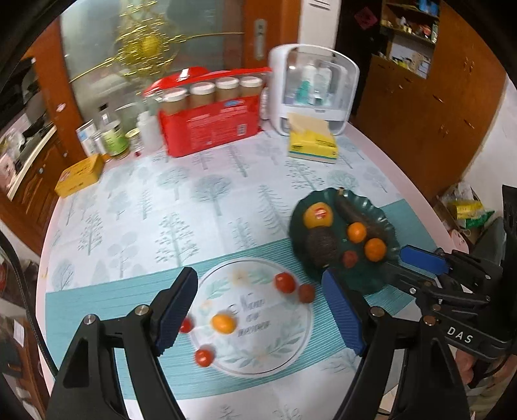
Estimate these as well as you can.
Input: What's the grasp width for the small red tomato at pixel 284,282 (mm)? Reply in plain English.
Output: The width across the small red tomato at pixel 284,282 works out to 31 millimeters.
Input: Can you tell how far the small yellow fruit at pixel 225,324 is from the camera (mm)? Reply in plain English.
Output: The distance from the camera to the small yellow fruit at pixel 225,324 is 254 millimeters.
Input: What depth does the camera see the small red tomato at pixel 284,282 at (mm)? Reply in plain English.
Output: The small red tomato at pixel 284,282 appears at a camera distance of 297 millimeters.
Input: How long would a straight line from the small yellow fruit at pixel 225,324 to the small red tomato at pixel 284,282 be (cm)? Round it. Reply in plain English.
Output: The small red tomato at pixel 284,282 lies at a distance from the small yellow fruit at pixel 225,324 of about 11 centimeters.
